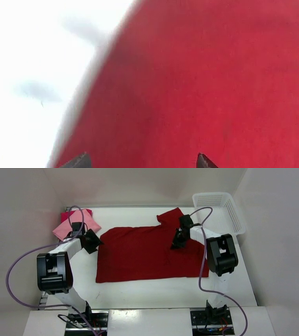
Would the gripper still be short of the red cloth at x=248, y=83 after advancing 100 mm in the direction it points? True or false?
False

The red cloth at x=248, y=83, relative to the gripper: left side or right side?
Right

